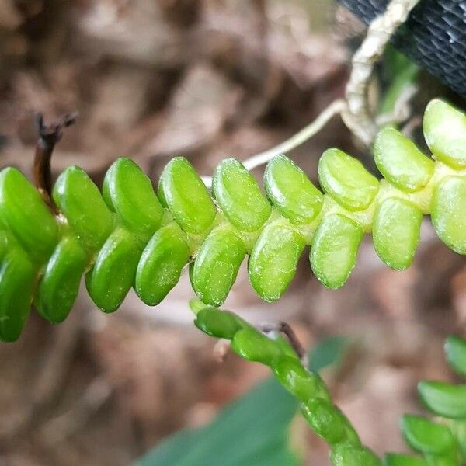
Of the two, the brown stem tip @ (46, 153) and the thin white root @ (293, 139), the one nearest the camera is the brown stem tip.
